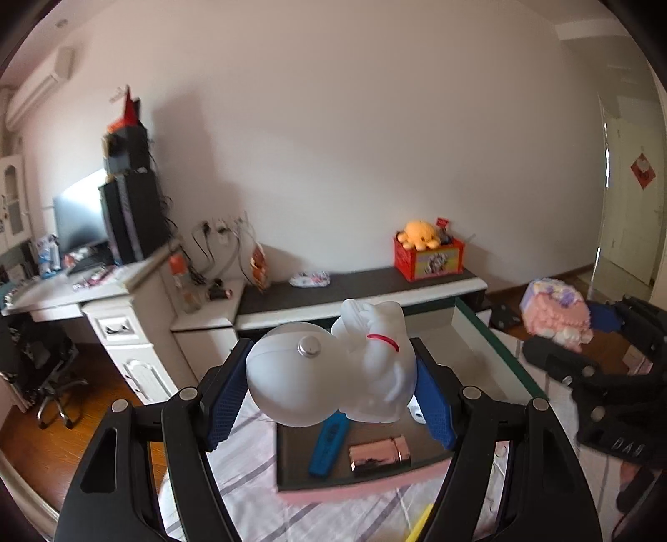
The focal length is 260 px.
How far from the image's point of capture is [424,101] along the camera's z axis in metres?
1.044

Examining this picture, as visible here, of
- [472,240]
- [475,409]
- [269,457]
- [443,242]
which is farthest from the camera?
[472,240]

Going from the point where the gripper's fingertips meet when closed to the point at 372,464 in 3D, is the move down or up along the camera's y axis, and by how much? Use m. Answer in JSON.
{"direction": "down", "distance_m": 0.123}

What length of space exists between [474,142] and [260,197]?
1.221 m

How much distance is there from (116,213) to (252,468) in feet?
3.365

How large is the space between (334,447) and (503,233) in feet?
5.634

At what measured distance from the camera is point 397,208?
4.111 feet

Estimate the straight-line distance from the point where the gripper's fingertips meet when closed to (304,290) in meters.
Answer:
1.077

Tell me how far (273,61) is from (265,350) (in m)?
1.327

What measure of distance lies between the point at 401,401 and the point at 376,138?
125.1 cm

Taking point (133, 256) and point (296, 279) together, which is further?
point (296, 279)

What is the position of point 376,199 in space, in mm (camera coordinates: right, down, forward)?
(242, -374, 1222)

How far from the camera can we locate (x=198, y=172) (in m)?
1.047

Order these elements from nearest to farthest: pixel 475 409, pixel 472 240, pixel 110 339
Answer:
pixel 475 409, pixel 110 339, pixel 472 240

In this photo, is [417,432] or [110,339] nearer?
[417,432]

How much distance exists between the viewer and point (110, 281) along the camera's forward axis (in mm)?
690

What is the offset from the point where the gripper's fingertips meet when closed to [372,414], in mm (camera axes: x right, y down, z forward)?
(19, 23, -37)

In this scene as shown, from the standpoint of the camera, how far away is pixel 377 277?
1.260 meters

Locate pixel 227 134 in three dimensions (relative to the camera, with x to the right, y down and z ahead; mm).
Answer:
(-464, -650, 1002)

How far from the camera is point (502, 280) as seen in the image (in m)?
1.551

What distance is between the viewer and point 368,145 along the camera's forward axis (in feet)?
3.650

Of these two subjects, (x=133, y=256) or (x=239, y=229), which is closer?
(x=133, y=256)

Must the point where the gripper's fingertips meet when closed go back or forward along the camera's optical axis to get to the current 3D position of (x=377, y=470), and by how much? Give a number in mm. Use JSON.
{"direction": "forward", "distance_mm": 29}

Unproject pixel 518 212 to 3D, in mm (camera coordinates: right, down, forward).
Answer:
(1299, -420, 1357)

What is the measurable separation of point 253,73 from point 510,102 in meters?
1.552

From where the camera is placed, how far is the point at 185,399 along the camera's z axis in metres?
0.064

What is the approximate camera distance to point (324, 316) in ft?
3.280
